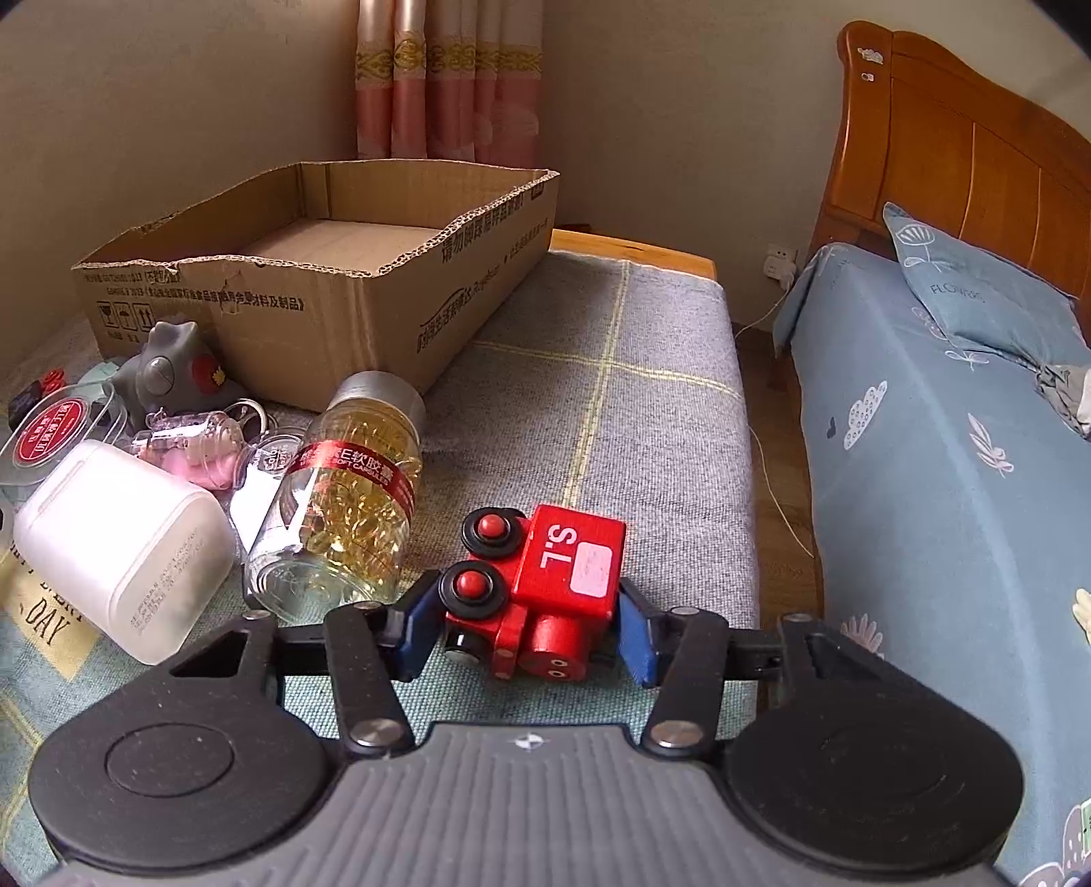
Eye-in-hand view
Prompt: Suppose the red toy train leans over sideways onto the white bottle near x=138, y=546. Which side of the red toy train should be propped, left or right, camera's view? Answer in JSON.
Response: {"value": "left"}

Prompt: If the arm picks up the white bottle near x=138, y=546 and sets it down on the red toy train, is its sideways motion in the image leftward? Answer in JSON.
Response: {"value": "no"}

Prompt: If the grey figurine were picked up and set down right beside the white bottle near x=138, y=546, would it have moved mostly away from the camera or toward the camera? Answer in JSON.
Response: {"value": "toward the camera"}

Prompt: If you crop this photo a little at a time from the bottom edge, which of the red toy train or the grey figurine gets cut off first? Answer in JSON.
Response: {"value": "the red toy train"}

Prompt: With equal real widths, which would appear wider in the image: the white bottle near x=138, y=546 or the grey figurine? Answer in JSON.
Response: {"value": "the white bottle"}

Prompt: In a NumPy image array indexed as img[row, col] with row 0 at the top, is the row index of the grey figurine smaller than that of the red toy train? Answer in JSON.
Response: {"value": "yes"}

